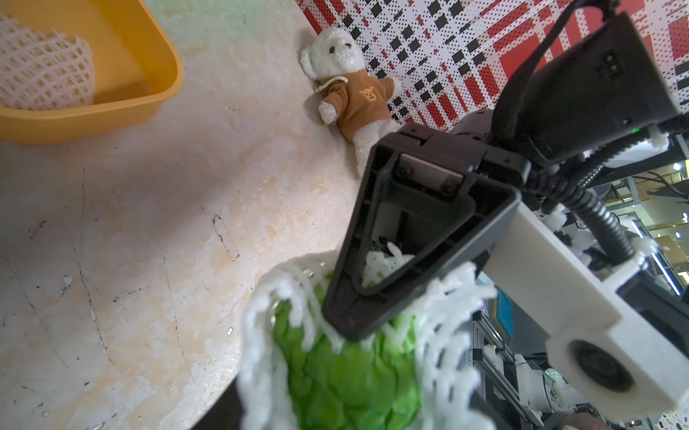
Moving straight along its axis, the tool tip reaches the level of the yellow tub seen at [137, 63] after 251 mm.
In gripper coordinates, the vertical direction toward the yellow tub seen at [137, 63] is up.
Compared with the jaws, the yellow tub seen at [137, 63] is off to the left.
